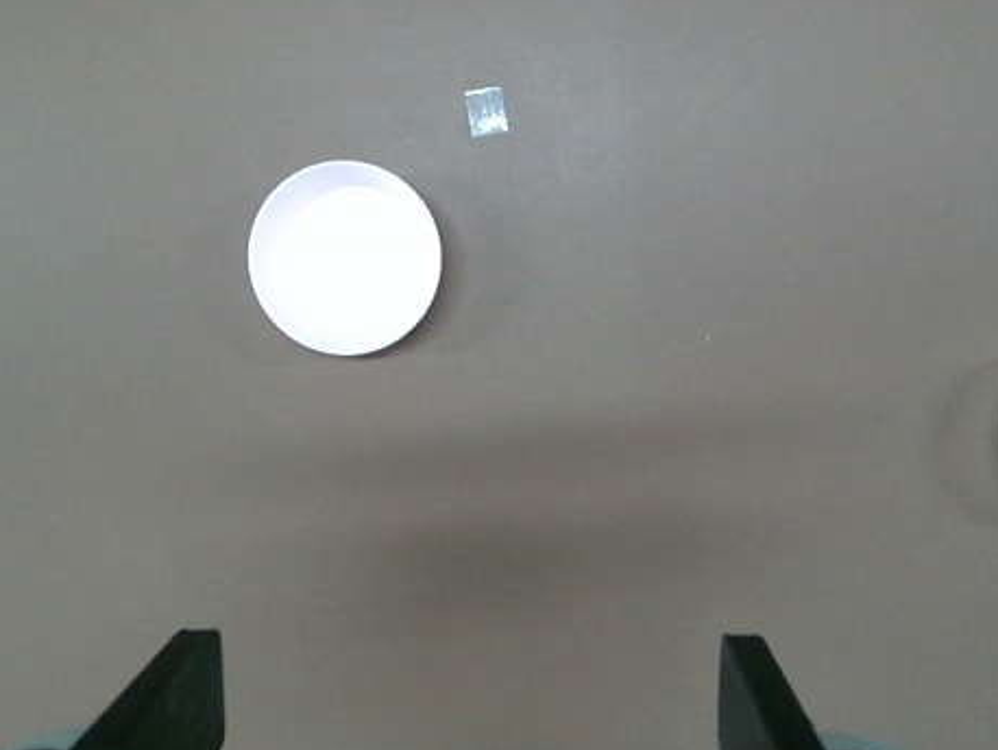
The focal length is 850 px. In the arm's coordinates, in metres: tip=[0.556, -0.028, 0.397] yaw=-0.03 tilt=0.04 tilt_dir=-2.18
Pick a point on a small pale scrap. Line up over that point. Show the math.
Small pale scrap: pixel (484, 103)
Where the gripper would land: (526, 351)
Gap right in the picture ~ -0.024 m
Gap up in the picture ~ 0.163 m
Picture right, in the arm's axes = (cos(yaw), sin(yaw)) = (cos(-0.03), sin(-0.03)) = (1.000, -0.030)
Picture up, in the arm's axes = (-sin(yaw), cos(yaw)) = (0.030, 1.000)
Move = gap right * picture right + gap up * picture up = -0.024 * (1.000, -0.030) + 0.163 * (0.030, 1.000) = (-0.019, 0.164) m
New position = tip + move = (0.556, -0.028) + (-0.019, 0.164) = (0.537, 0.136) m
Distance to move = sqrt((-0.019)**2 + 0.164**2) = 0.165 m
Lined up before moving (within 0.02 m)? 0.165 >= 0.02, so no
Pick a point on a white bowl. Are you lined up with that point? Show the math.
White bowl: pixel (343, 236)
Where the gripper would land: (526, 351)
Gap right in the picture ~ -0.118 m
Gap up in the picture ~ 0.079 m
Picture right, in the arm's axes = (cos(yaw), sin(yaw)) = (cos(-0.03), sin(-0.03)) = (1.000, -0.030)
Picture up, in the arm's axes = (-sin(yaw), cos(yaw)) = (0.030, 1.000)
Move = gap right * picture right + gap up * picture up = -0.118 * (1.000, -0.030) + 0.079 * (0.030, 1.000) = (-0.116, 0.083) m
New position = tip + move = (0.556, -0.028) + (-0.116, 0.083) = (0.440, 0.055) m
Distance to move = sqrt((-0.116)**2 + 0.083**2) = 0.143 m
Lined up (within 0.02 m)? 0.143 >= 0.02, so no
